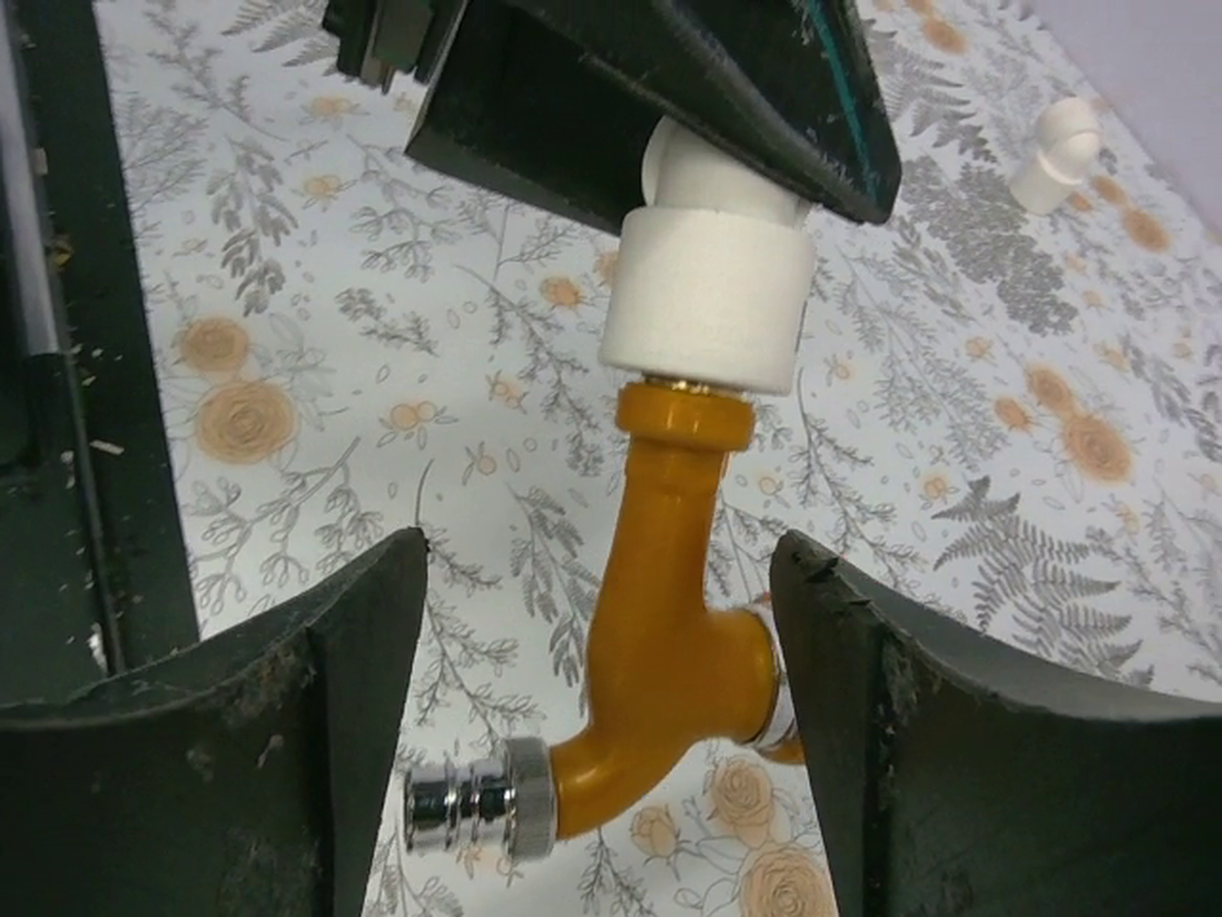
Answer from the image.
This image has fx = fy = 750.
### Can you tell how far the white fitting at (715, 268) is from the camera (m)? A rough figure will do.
0.12

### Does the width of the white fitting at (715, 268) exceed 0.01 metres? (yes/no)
Yes

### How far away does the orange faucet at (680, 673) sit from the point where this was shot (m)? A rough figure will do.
0.14

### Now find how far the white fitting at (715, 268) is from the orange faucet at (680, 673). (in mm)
73

